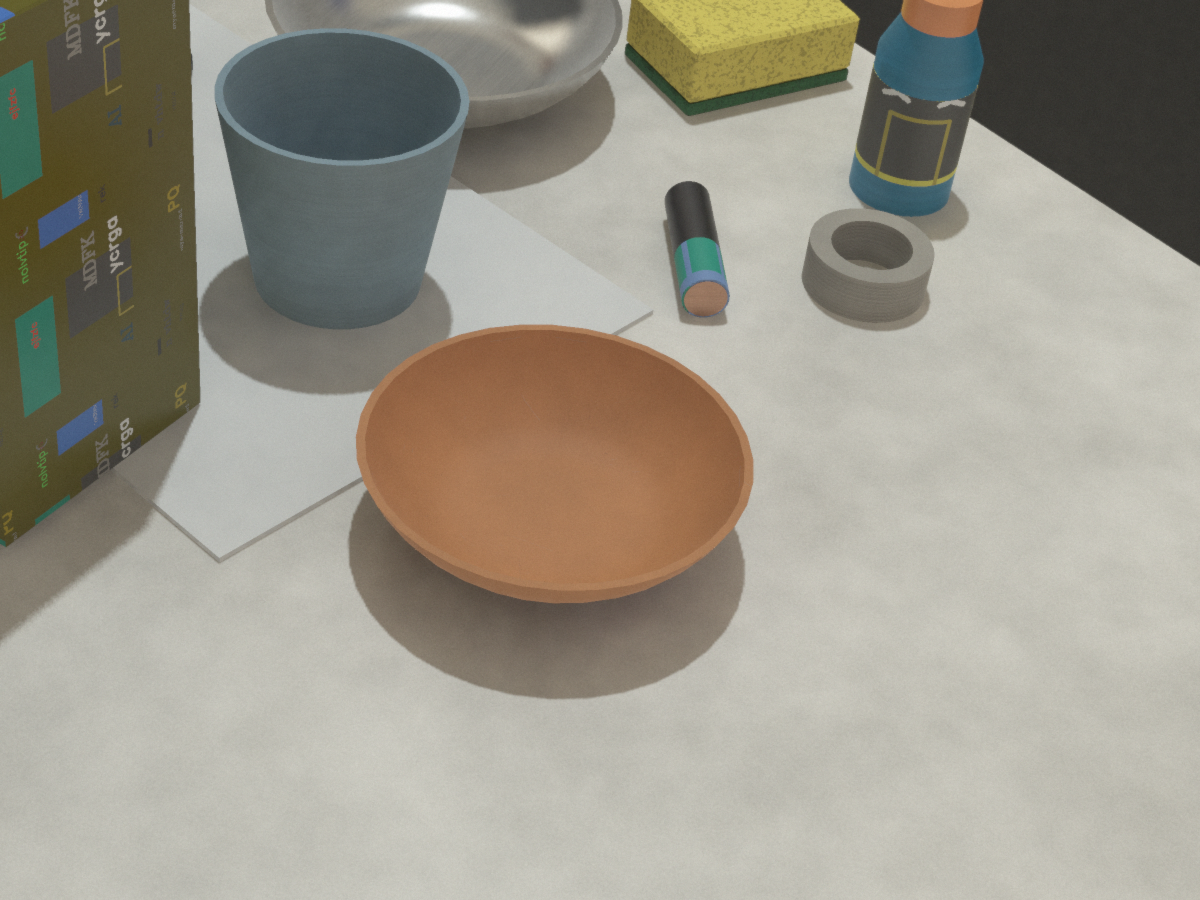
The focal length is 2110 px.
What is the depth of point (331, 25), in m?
0.907
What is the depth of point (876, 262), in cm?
83.8
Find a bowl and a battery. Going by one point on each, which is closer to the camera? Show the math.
Bowl: at (554, 461), depth: about 72.1 cm
Battery: at (696, 249), depth: about 80.2 cm
Compare the depths: 72.1 < 80.2
Answer: bowl
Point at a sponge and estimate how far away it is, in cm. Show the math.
Position in the image: (739, 48)
Edges: (629, 58), (850, 58)
Apparent size = 850 - 629 = 221 px
Actual size: about 9.7 cm
Distance = focal length * actual size / apparent size = 2110 * 9.7 / 221 = 92.6 cm
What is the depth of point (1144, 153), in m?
2.359
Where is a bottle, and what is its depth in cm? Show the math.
Position in the image: (918, 107)
Edges: (868, 91), (969, 114)
Apparent size = sqrt((969 - 868)^2 + (114 - 91)^2) = 104 px
Actual size: about 4.1 cm
Distance = focal length * actual size / apparent size = 2110 * 4.1 / 104 = 83.2 cm
